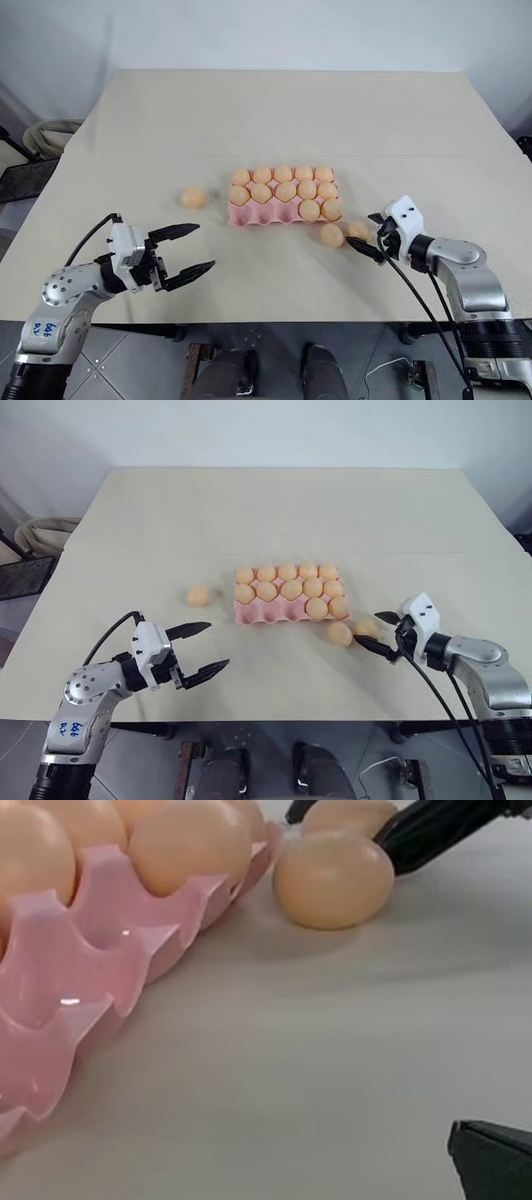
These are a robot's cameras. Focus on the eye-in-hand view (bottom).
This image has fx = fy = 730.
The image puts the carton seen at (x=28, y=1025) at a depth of 192 millimetres.
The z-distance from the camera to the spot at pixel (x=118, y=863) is 244 millimetres.
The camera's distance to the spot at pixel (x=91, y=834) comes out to 259 millimetres.
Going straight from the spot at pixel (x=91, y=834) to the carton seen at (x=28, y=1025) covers 93 millimetres.
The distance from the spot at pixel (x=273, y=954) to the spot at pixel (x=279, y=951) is 3 millimetres.
